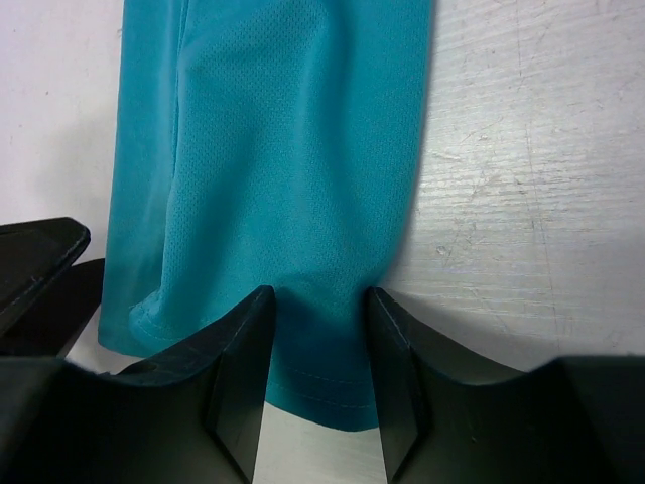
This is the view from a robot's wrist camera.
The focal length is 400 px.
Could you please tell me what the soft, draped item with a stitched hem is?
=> A piece of clothing, likely a shirt
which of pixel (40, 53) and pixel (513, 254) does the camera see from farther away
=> Pixel (40, 53).
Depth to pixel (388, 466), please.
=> ~9.1cm.
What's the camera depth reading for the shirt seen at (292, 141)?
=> ~15.0cm.
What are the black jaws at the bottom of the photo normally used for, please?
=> Gripping and picking things up
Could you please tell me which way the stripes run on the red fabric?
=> The fabric is plain teal, not striped red
